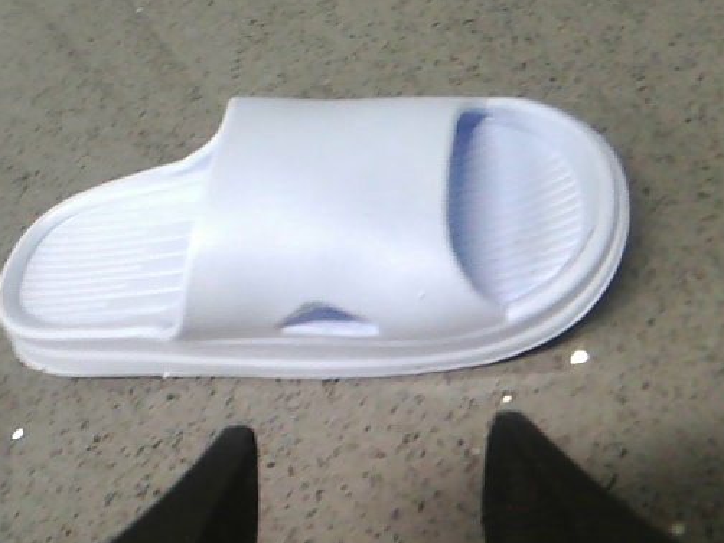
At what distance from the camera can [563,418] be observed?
0.20m

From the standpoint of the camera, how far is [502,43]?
0.945ft

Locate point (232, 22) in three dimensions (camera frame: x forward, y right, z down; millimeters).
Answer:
(374, -67, -130)

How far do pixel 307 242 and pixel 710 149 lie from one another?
0.13 meters

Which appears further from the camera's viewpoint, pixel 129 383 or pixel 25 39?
pixel 25 39

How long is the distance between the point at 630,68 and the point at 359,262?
0.434 feet

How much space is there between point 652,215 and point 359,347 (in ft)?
0.33

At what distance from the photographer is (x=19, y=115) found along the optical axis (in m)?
0.41

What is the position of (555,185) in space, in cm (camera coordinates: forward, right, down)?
(21.4, 5.9, -2.6)

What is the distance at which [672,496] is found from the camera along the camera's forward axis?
0.591ft

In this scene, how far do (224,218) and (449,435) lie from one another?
9.4cm

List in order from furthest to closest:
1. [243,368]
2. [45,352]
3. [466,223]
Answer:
[45,352]
[243,368]
[466,223]

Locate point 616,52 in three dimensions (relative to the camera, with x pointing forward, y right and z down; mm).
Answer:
(262, 94, -81)

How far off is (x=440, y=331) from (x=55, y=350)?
15.3 cm

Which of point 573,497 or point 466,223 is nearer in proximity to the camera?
point 573,497

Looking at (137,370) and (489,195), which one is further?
(137,370)

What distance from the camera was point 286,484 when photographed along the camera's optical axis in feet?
0.74

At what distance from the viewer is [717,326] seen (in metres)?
0.20

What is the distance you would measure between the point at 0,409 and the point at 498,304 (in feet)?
0.70

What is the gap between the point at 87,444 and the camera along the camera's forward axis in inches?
10.50

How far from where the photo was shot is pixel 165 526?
0.270ft

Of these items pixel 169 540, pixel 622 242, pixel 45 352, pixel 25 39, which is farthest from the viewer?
pixel 25 39

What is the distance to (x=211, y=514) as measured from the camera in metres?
0.08
